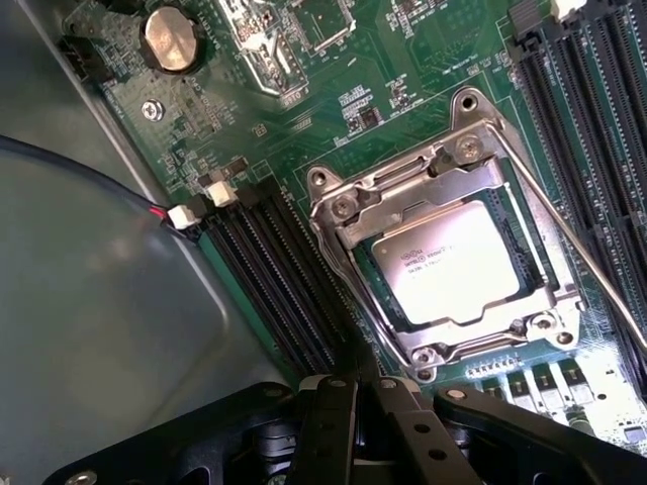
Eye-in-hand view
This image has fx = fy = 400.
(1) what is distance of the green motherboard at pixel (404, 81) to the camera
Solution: around 13.0 cm
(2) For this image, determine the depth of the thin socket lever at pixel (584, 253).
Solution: around 13.1 cm
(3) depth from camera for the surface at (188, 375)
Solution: around 14.7 cm
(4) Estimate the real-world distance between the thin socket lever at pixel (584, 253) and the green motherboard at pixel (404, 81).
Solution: around 8.2 cm
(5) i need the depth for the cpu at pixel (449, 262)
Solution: around 14.2 cm
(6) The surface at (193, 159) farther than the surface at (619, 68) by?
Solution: around 4.7 cm
